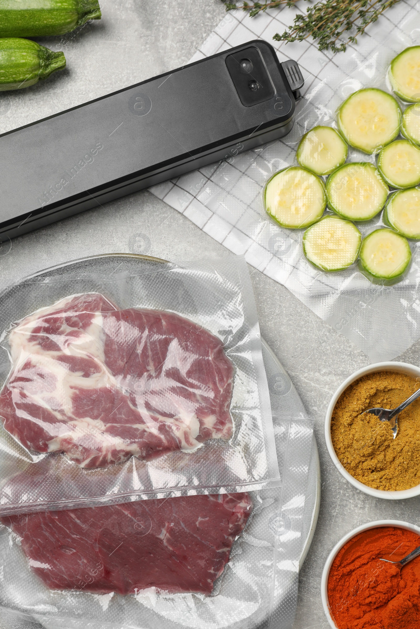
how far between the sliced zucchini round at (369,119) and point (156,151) roughly 0.151 m
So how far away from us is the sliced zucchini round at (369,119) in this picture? roughly 0.387 m
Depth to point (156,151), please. roughly 0.370 m
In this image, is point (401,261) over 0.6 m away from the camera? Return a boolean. false
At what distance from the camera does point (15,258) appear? roughly 0.399 m
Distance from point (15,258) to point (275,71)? roughly 0.221 m
